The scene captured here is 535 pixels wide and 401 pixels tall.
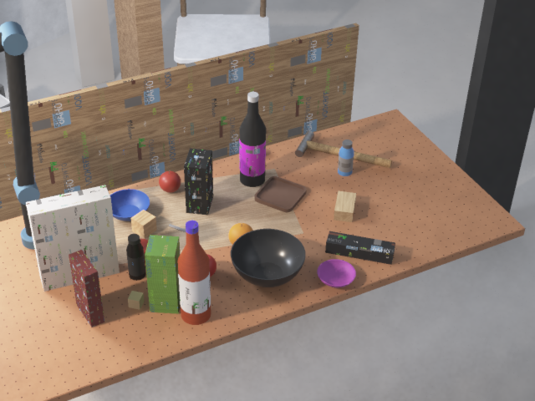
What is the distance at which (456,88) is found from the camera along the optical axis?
488.2cm

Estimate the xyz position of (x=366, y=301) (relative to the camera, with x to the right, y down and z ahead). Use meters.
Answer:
(0.390, 0.396, 3.676)

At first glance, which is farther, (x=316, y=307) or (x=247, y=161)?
(x=247, y=161)

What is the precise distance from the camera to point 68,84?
4.843 metres

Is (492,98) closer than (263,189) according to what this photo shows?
No

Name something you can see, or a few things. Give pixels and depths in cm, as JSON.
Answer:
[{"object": "bottle", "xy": [345, 159], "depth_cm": 277.7}, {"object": "block", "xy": [135, 300], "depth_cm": 236.1}]

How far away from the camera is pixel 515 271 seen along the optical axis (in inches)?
150.34

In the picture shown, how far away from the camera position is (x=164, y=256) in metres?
2.245

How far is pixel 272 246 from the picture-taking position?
8.290 feet

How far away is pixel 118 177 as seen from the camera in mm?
3104

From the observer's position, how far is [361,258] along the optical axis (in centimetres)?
253.5

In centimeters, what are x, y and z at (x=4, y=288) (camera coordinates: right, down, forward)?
(-68.3, 22.9, 242.8)

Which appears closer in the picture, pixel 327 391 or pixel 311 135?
pixel 311 135

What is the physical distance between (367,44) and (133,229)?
2931mm

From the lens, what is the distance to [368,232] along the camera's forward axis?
262.2 centimetres

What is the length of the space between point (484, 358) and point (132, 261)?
1611 millimetres

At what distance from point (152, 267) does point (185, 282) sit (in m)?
0.090

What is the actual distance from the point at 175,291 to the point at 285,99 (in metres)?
1.127
